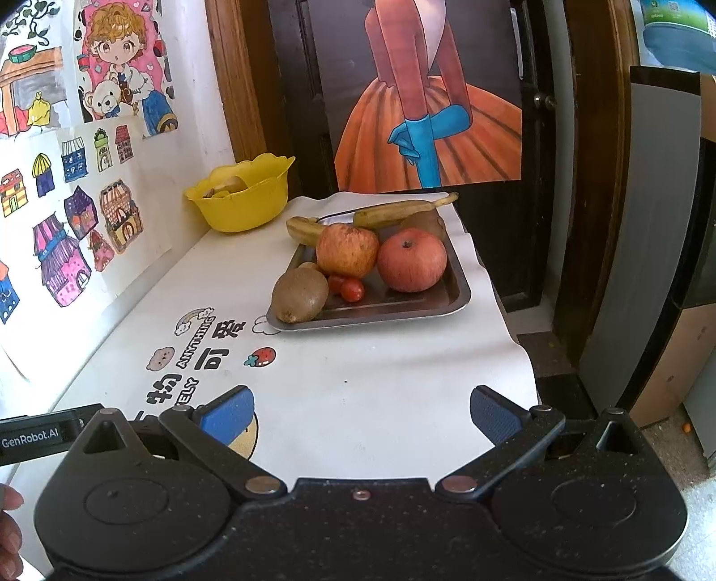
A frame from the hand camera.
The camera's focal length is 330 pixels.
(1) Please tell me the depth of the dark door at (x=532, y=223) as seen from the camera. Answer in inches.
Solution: 41.7
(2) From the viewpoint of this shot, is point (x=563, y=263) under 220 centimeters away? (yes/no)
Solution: yes
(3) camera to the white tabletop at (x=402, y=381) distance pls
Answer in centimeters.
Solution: 25.9
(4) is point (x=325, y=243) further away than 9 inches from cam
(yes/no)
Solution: yes
